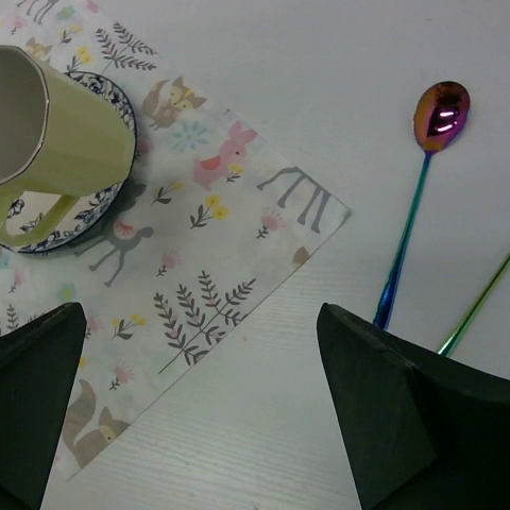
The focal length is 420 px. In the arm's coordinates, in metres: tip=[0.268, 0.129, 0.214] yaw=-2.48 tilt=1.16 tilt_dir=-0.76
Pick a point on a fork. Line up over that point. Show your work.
Fork: at (499, 271)
Going straight down, the gripper lands at: (288, 347)
Offset right in the image ≈ 0.158 m
Offset up in the image ≈ 0.050 m
Image right, in the arm's axes = (cos(yaw), sin(yaw)) = (cos(-2.48), sin(-2.48)) = (-0.789, -0.614)
Image up, in the arm's axes = (-sin(yaw), cos(yaw)) = (0.614, -0.789)
Move = offset right × image right + offset up × image up = 0.158 × (-0.789, -0.614) + 0.050 × (0.614, -0.789) = (-0.094, -0.136) m
Goal = tip + move = (0.268, 0.129) + (-0.094, -0.136) = (0.174, -0.007) m
Length of the move = √((-0.094)² + (-0.136)²) = 0.165 m
Lined up already (within 0.02 m)? 0.165 ≥ 0.02, so no
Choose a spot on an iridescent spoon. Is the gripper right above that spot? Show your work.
Iridescent spoon: at (441, 115)
Going straight down, the gripper lands at: (288, 347)
Offset right in the image ≈ 0.135 m
Offset up in the image ≈ 0.173 m
Image right, in the arm's axes = (cos(yaw), sin(yaw)) = (cos(-2.48), sin(-2.48)) = (-0.789, -0.614)
Image up, in the arm's axes = (-sin(yaw), cos(yaw)) = (0.614, -0.789)
Move = offset right × image right + offset up × image up = 0.135 × (-0.789, -0.614) + 0.173 × (0.614, -0.789) = (0.000, -0.219) m
Goal = tip + move = (0.268, 0.129) + (0.000, -0.219) = (0.268, -0.090) m
Length of the move = √(0.000² + (-0.219)²) = 0.219 m
Lined up (within 0.02 m)? 0.219 ≥ 0.02, so no
